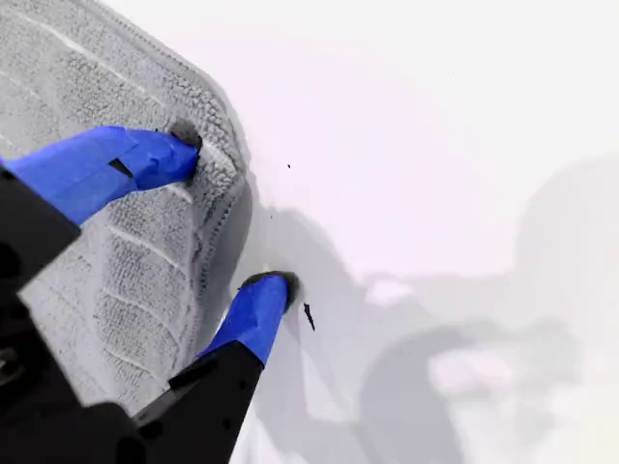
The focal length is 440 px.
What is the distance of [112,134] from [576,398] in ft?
0.45

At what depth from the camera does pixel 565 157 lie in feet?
0.35

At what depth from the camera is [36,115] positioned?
0.17 meters

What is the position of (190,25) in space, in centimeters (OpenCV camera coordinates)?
(-3.8, -6.4, 13.7)

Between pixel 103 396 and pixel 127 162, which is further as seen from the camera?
pixel 103 396

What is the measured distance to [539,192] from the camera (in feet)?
0.37

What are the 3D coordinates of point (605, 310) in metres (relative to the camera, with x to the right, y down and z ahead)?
(0.075, 0.020, 0.112)

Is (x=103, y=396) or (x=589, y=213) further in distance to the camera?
(x=103, y=396)

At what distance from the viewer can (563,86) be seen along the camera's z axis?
0.10m

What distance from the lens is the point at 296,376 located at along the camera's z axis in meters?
0.15

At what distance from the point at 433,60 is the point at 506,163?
3.3 centimetres

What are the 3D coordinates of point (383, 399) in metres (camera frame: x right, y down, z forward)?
(0.022, 0.054, 0.139)

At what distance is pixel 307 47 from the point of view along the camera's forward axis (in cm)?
12.5

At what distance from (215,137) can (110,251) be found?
0.212 feet

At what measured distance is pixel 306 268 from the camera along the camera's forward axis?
140 millimetres

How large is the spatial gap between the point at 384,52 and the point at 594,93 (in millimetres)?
52

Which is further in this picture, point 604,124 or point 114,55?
point 114,55

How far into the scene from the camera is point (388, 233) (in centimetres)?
12.8

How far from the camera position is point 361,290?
13.4cm

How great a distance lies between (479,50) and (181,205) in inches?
4.02

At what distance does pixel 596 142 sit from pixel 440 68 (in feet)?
0.14
